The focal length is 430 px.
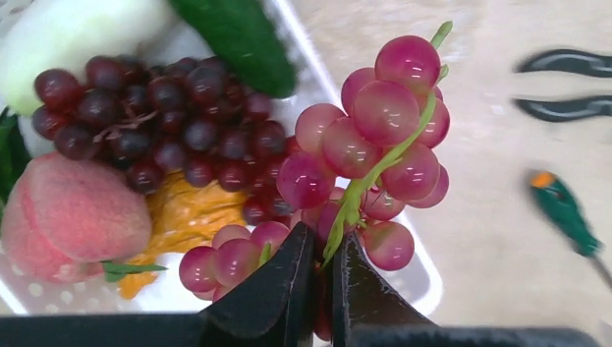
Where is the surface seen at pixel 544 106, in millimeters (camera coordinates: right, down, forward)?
(190, -53, 318)

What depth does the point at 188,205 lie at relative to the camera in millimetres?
297

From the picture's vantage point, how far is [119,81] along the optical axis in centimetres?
23.7

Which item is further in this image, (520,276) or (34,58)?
(520,276)

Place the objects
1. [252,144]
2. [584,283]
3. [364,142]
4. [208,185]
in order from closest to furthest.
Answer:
[364,142]
[252,144]
[208,185]
[584,283]

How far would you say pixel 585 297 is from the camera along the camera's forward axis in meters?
0.36

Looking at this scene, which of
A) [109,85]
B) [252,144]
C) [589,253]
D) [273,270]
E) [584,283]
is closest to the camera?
[273,270]

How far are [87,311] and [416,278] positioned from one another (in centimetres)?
20.8

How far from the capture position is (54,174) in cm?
23.7

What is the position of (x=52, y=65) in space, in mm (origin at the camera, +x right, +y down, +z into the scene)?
(-143, -62, 252)

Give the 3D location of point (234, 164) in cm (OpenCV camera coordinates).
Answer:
(-4.3, -0.6, 26.5)

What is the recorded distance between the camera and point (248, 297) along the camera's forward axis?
0.08 meters

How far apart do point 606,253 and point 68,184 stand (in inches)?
16.34

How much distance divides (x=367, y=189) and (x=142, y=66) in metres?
0.18

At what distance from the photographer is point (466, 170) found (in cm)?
33.3

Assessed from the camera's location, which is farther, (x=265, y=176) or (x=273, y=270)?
(x=265, y=176)

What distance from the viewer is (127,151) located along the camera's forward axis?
0.797ft

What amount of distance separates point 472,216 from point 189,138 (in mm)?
230

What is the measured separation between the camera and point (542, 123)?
1.082 ft

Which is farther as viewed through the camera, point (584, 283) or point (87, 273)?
point (584, 283)

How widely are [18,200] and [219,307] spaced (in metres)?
0.21

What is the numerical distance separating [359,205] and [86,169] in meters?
0.17

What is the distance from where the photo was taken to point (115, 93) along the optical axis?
0.24 meters
